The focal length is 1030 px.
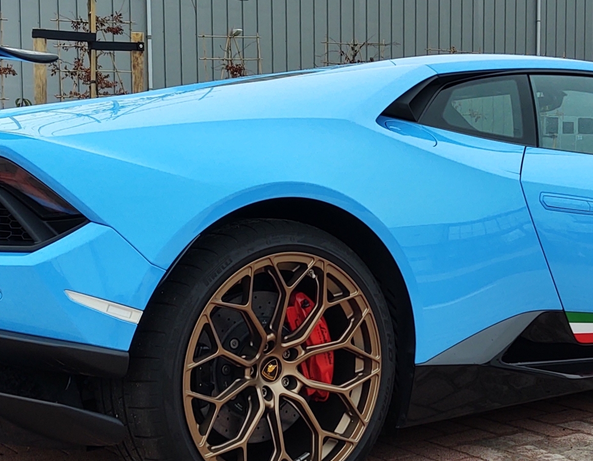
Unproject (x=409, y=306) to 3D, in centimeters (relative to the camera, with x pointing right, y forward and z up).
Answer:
(32, 291, -22)

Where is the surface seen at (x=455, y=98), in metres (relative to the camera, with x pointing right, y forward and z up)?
(0.49, 3.19, 0.41)

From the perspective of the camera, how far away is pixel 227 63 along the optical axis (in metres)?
18.4

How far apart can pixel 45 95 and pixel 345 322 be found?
4.50 m

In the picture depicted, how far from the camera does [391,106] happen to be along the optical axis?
119 inches

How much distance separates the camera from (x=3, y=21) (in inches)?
677

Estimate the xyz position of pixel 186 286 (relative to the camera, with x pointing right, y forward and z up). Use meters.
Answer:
(-0.27, 2.51, -0.14)

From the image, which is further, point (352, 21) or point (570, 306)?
point (352, 21)

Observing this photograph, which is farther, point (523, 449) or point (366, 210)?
point (523, 449)

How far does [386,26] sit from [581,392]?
18.7m

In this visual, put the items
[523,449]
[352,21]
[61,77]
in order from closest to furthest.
1. [523,449]
2. [61,77]
3. [352,21]

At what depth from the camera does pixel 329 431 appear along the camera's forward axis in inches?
112

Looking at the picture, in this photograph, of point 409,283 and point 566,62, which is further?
point 566,62

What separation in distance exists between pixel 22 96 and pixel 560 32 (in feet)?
51.3

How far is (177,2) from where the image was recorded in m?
18.9

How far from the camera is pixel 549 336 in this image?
127 inches

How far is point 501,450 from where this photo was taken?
336 cm

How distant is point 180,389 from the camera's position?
8.18 ft

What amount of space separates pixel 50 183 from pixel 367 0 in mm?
20029

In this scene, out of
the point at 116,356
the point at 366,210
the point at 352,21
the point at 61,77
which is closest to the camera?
the point at 116,356

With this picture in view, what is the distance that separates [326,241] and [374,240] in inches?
6.9

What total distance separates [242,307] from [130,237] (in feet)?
1.20

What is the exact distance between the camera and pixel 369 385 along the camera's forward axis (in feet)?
9.36
